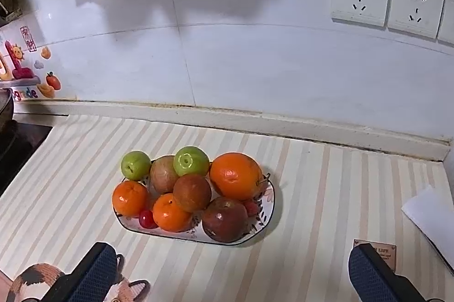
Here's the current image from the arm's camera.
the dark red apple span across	67 millimeters
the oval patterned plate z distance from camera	433 millimeters
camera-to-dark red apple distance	387 millimeters
